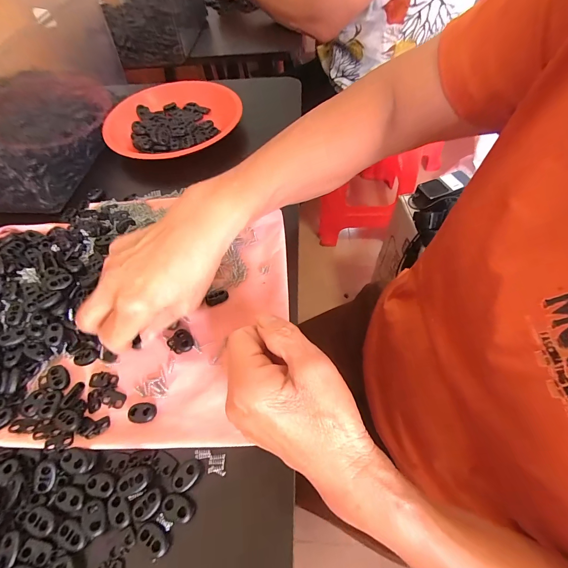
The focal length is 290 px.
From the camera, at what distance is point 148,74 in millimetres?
584

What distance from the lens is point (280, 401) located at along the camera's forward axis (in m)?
0.165

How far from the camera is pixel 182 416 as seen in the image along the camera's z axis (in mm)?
228

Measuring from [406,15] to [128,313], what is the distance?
2.565 ft

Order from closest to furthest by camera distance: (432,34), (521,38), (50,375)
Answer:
(521,38), (50,375), (432,34)

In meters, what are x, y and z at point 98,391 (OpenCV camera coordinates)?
(-0.153, 0.089, 0.242)

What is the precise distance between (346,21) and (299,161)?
1.840ft

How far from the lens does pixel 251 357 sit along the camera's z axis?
17.9cm

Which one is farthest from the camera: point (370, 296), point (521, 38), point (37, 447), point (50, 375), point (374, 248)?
point (374, 248)

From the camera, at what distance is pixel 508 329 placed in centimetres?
19.9

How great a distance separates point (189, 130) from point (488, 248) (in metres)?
0.401

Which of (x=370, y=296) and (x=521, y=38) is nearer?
(x=521, y=38)

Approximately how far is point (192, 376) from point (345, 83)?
83.0cm

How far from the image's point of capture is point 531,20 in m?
0.186

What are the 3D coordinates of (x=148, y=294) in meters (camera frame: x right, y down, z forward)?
(-0.095, 0.007, 0.205)

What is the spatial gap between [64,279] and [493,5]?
40.6 centimetres

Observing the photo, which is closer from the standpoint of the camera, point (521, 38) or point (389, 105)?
point (521, 38)

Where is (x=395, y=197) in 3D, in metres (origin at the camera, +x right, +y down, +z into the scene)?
(0.406, -0.311, 1.066)

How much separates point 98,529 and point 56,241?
0.872 feet

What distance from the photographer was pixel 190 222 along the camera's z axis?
0.214 m

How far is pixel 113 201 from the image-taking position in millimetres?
353

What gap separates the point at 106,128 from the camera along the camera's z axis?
1.373 feet

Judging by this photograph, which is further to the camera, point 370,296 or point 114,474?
point 370,296
